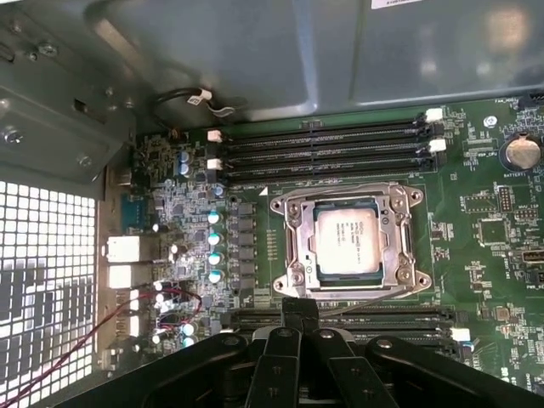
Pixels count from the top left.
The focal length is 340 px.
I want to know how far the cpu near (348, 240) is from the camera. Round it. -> 22cm
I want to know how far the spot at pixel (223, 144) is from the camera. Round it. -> 24cm
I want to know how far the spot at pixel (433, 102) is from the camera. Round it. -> 23cm
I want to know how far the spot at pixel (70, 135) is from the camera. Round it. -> 17cm
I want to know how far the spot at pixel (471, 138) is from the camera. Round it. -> 22cm
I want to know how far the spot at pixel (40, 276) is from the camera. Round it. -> 18cm
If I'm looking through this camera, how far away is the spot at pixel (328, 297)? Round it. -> 22cm
